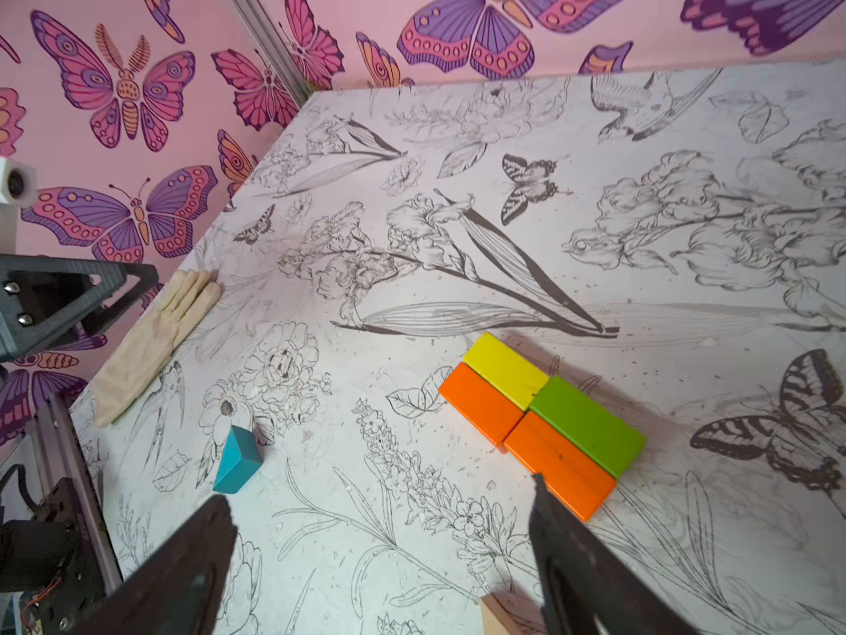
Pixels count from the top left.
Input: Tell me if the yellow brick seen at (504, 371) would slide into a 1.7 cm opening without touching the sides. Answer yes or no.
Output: no
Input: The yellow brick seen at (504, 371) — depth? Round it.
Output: Close to 27 cm.
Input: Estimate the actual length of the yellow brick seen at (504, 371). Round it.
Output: Best guess, 6 cm.
